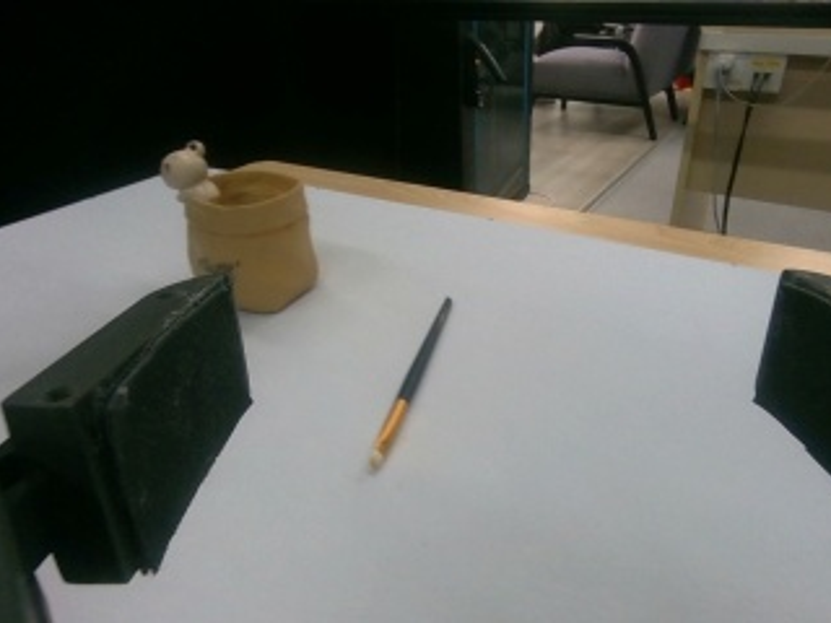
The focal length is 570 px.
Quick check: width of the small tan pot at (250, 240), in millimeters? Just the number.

79

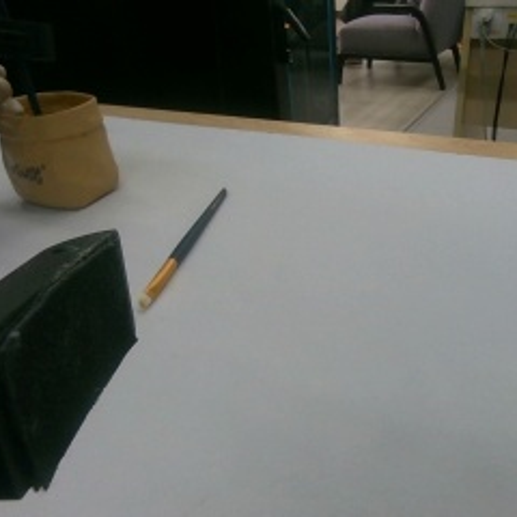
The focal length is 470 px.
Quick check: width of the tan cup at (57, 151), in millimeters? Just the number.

82

